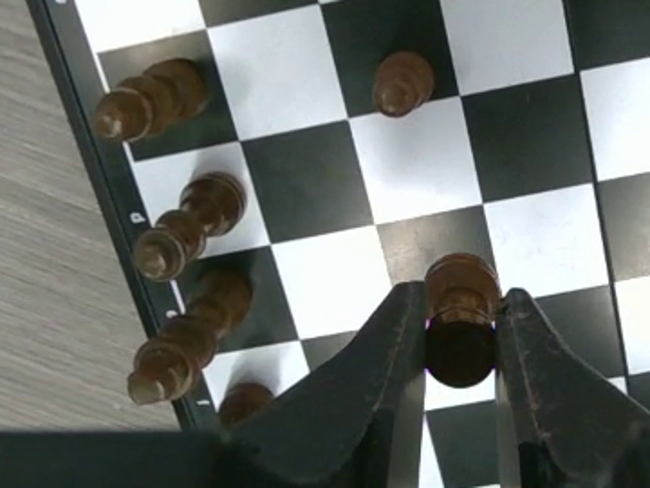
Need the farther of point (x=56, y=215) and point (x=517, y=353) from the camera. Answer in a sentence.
Point (x=56, y=215) sits farther back.
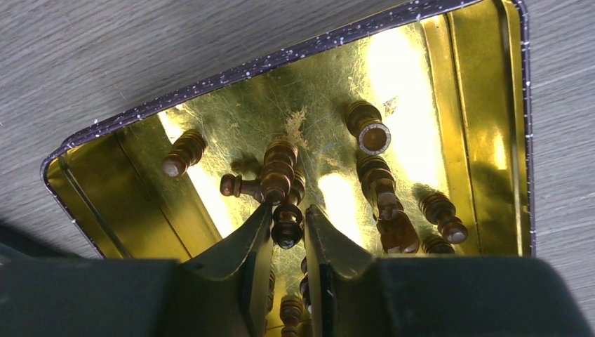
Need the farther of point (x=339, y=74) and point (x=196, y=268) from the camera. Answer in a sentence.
Point (x=339, y=74) sits farther back.
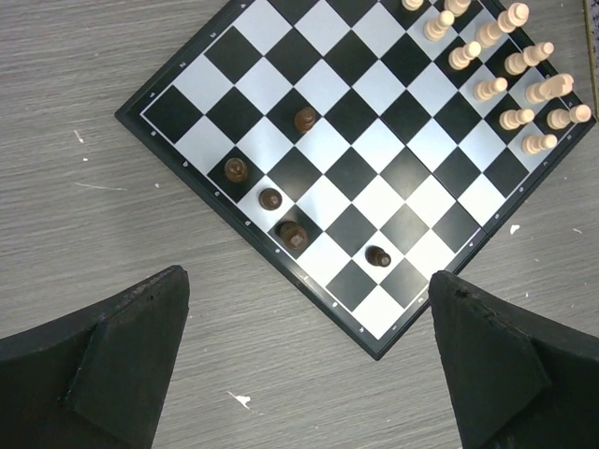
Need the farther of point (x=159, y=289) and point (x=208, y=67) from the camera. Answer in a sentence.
Point (x=208, y=67) sits farther back.
